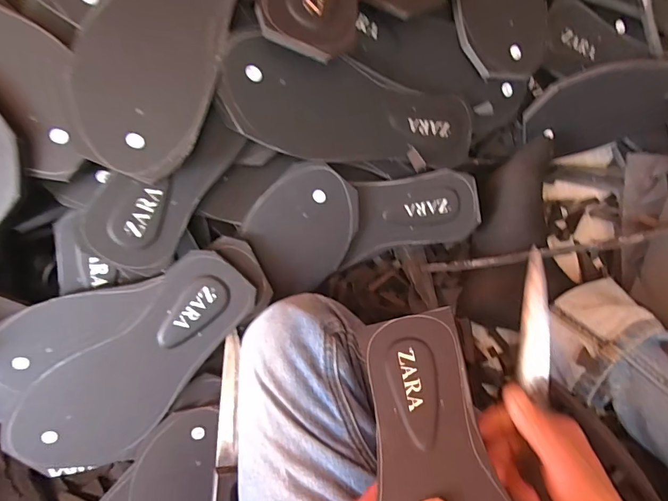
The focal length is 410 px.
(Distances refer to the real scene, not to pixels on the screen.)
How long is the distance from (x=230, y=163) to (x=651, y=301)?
45.7cm

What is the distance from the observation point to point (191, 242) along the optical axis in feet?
1.388

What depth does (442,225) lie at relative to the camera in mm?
438

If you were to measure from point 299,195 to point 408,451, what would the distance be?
245 millimetres

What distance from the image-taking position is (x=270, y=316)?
376mm

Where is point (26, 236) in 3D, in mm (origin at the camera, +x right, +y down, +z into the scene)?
(-302, -14, 436)

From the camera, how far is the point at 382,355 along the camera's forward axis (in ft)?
1.089

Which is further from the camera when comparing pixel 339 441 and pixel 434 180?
pixel 434 180

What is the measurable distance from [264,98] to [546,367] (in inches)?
12.66

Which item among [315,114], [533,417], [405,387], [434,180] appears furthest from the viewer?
[434,180]

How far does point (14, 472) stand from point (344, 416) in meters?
0.354

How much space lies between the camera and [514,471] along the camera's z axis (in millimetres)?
309

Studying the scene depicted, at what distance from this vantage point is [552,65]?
45.6 cm

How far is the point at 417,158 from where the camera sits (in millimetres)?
412

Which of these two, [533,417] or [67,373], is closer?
[533,417]

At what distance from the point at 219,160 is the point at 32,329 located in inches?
8.93

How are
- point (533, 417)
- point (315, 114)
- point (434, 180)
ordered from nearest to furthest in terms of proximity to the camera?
point (533, 417) → point (315, 114) → point (434, 180)

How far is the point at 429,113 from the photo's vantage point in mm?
412

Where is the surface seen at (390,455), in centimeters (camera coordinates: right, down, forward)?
(4.2, 15.0, 29.8)

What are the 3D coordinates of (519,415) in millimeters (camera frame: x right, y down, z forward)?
(133, 117, 284)

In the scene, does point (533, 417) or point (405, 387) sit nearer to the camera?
point (533, 417)

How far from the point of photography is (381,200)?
1.403 ft

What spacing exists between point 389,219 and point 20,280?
1.209 feet
